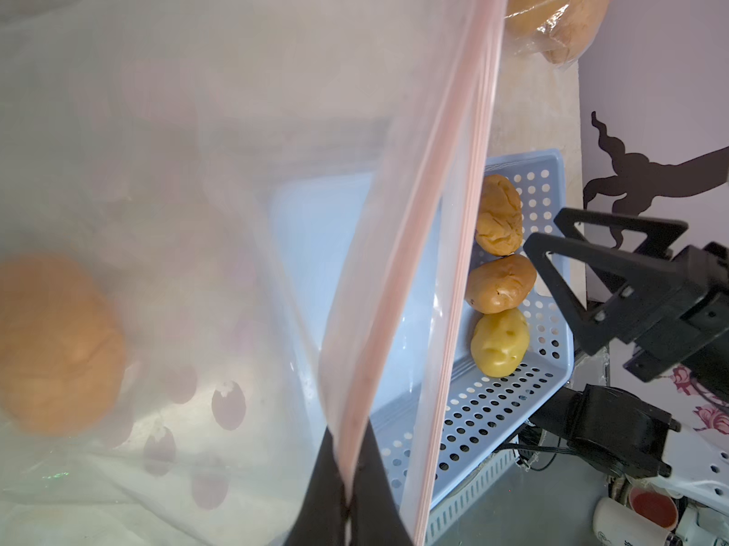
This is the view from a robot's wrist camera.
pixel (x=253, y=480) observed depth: 25.3 cm
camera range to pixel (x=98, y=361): 18.3 cm
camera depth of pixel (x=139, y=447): 20.4 cm
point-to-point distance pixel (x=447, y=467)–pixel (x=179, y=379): 23.6 cm
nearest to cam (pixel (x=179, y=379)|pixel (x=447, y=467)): Pixel (x=179, y=379)
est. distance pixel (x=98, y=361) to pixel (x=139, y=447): 6.5 cm
